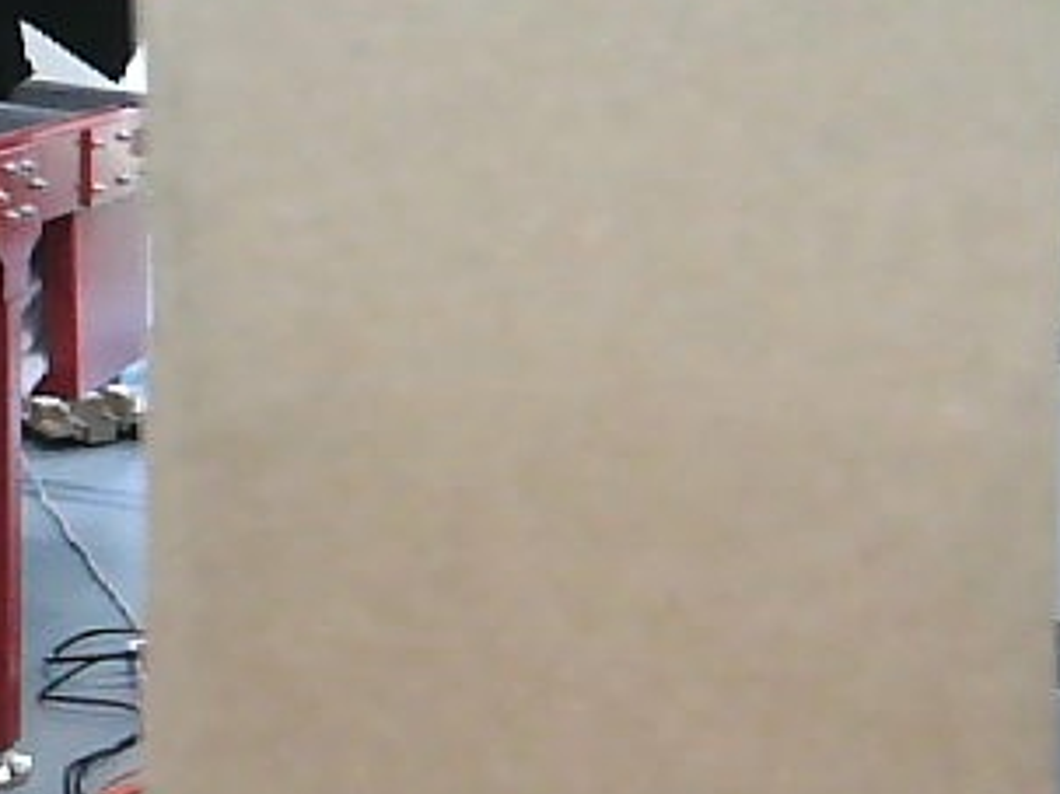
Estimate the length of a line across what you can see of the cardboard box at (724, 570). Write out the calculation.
Physical size ≈ 4.3 cm
Endpoints: (152, 570), (1051, 570)
Size in pixels = 1051 - 152 = 899 px
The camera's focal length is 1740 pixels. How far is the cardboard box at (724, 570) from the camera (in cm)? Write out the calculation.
Depth = focal length * physical size / size in pixels = 1740 * 4.3 / 899 = 8.3 cm
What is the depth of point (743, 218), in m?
0.085
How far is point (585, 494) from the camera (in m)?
0.085
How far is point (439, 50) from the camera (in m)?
0.084
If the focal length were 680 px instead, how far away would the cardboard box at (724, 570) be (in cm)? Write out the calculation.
Depth = focal length * physical size / size in pixels = 680 * 4.3 / 899 = 3.3 cm
